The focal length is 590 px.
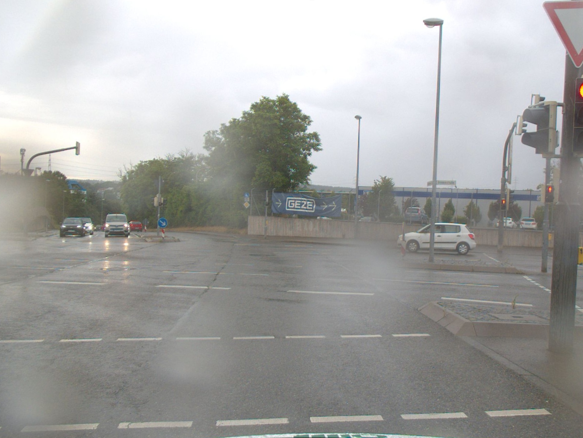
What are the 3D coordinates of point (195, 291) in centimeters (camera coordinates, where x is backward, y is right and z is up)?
(-1199, -195, -140)

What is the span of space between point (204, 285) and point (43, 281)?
3.99m

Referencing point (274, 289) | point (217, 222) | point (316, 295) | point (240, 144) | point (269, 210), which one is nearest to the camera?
point (316, 295)

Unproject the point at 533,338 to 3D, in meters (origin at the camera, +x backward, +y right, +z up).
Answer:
(-7.64, 3.17, -1.49)

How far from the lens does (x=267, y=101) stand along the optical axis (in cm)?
4884

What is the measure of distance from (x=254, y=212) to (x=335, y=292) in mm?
38010

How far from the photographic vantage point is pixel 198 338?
7.34 m

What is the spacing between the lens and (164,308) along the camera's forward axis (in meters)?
9.91

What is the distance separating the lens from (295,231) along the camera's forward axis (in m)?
44.1

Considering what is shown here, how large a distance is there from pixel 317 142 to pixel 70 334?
45311 mm

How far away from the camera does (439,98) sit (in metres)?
20.3

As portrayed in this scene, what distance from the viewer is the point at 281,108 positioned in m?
49.7

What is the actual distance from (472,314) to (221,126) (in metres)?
51.5

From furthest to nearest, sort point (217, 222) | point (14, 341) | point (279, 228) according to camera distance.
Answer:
point (217, 222) → point (279, 228) → point (14, 341)

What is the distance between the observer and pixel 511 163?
103ft

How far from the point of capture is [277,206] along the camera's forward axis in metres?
45.6

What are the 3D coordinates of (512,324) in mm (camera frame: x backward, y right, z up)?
(-7958, 3021, -1372)

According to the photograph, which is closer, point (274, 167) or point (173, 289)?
point (173, 289)

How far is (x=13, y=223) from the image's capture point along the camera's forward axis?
6254 centimetres

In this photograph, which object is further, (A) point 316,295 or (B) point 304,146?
(B) point 304,146

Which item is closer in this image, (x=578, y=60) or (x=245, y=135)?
(x=578, y=60)

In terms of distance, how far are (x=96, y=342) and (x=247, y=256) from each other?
628 inches

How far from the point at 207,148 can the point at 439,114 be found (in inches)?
1979
